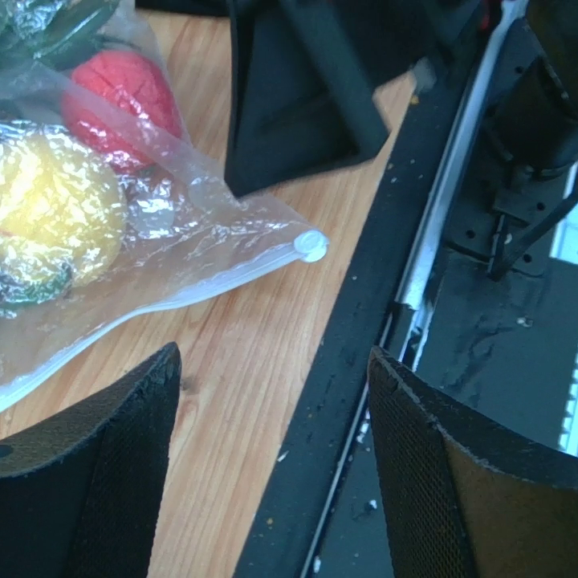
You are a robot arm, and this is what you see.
Printing this photo line by line beginning at the top, would the red berry located at (x=120, y=75) start printing later than the yellow round fruit located at (x=45, y=193)?
A. yes
B. no
Answer: B
Hit the yellow round fruit located at (x=45, y=193) sideways toward the nearest side edge of the frame. Which way is that, right or left?
A. left
B. right
Answer: A
